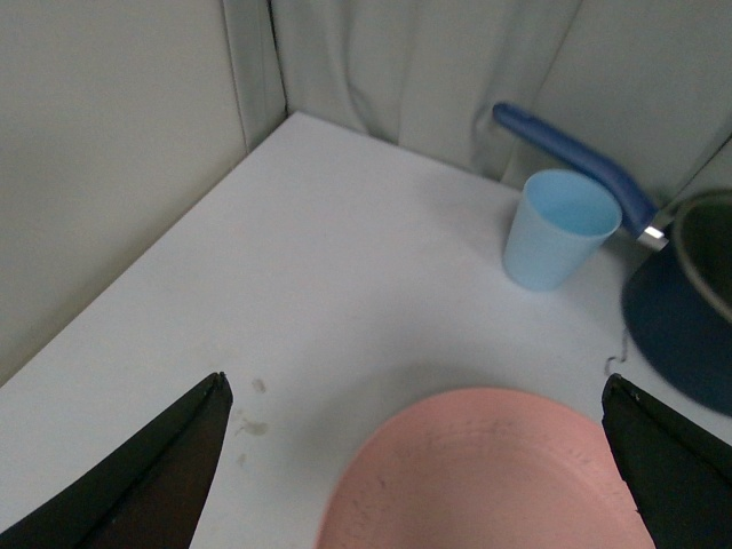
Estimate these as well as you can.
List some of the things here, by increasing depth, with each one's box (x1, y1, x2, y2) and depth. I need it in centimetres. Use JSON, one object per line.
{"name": "pink plate", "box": [317, 388, 654, 549], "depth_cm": 30.1}
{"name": "gray curtain", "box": [272, 0, 732, 205], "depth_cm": 34.1}
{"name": "light blue cup", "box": [503, 169, 622, 291], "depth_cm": 39.4}

